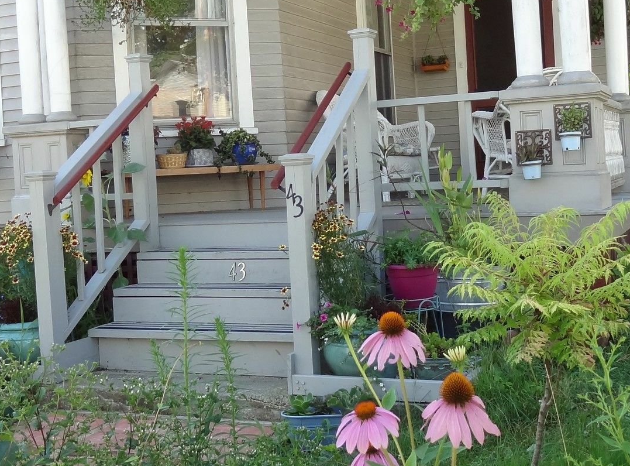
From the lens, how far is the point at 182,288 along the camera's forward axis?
3.02 m

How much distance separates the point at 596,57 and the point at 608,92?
3.57m

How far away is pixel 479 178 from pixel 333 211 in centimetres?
342

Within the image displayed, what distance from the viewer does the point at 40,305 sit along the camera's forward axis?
561 cm

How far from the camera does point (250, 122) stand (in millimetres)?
7710

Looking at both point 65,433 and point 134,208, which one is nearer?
point 65,433

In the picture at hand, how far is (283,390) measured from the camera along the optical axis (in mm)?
5030

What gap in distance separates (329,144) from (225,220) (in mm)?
1469

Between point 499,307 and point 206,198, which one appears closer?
point 499,307

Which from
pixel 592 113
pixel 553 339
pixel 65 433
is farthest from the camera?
pixel 592 113

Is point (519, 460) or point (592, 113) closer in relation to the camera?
point (519, 460)

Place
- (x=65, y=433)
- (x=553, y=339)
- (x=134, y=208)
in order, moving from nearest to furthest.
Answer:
(x=65, y=433), (x=553, y=339), (x=134, y=208)

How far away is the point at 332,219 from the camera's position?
17.3ft

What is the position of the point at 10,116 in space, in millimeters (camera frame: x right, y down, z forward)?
(-2465, -943, 7838)

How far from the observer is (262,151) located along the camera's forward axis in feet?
25.2

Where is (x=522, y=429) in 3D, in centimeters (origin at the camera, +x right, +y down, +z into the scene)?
(85, 81, 385)

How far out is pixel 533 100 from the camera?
555 cm

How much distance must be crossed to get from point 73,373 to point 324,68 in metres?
6.49

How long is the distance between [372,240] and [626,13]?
4.12m

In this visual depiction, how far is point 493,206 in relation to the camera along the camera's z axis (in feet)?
13.1

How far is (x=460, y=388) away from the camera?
131cm

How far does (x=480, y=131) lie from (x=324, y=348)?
353 centimetres

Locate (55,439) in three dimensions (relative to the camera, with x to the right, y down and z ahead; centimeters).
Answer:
(-71, 56, 260)
